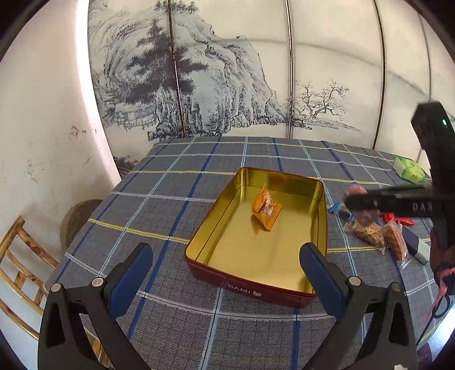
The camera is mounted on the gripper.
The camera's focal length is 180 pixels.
### What gripper opening do I need for the orange packet at (266,210)?
(a) 3.3 centimetres
(b) 5.6 centimetres
b

